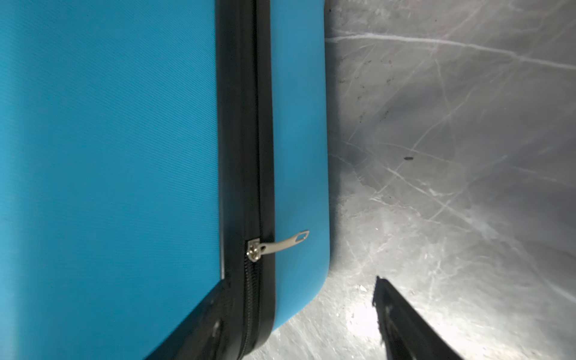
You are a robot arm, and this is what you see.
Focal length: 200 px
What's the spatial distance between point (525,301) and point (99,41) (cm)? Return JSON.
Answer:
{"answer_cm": 24.1}
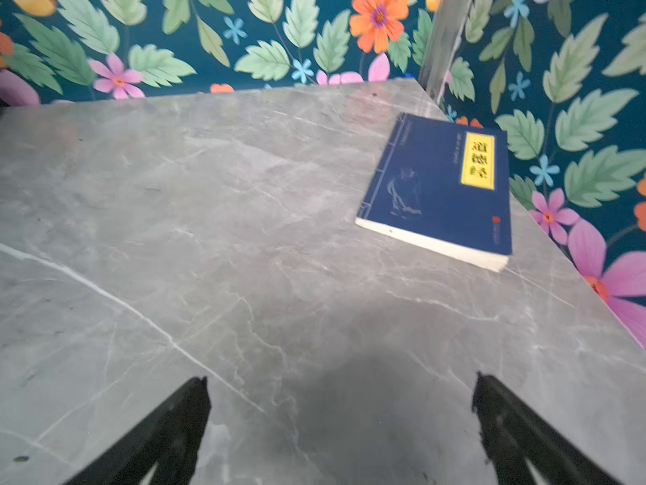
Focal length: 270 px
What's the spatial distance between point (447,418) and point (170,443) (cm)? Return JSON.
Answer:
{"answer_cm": 15.4}
